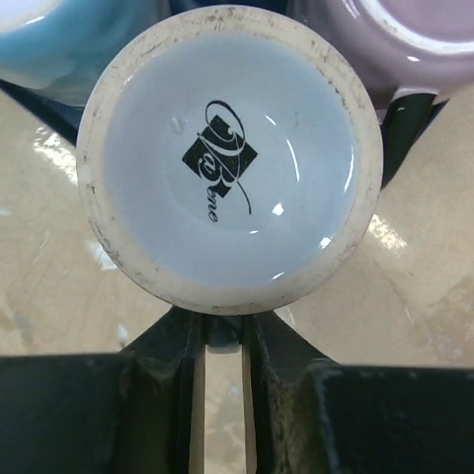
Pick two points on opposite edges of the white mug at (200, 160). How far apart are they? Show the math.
Physical span ~ 6.7 cm
Edge pixels: (77, 160), (381, 160)
Apparent span = 381 - 77 = 304 px
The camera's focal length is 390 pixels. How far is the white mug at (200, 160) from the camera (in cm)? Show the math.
Distance from the camera = focal length * physical span / apparent span = 390 * 6.7 / 304 = 8.6 cm
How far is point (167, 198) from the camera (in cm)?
9.1
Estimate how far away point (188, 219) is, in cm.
9.2
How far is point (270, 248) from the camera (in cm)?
9.0
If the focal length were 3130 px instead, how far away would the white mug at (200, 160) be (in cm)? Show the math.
Distance from the camera = focal length * physical span / apparent span = 3130 * 6.7 / 304 = 69.0 cm
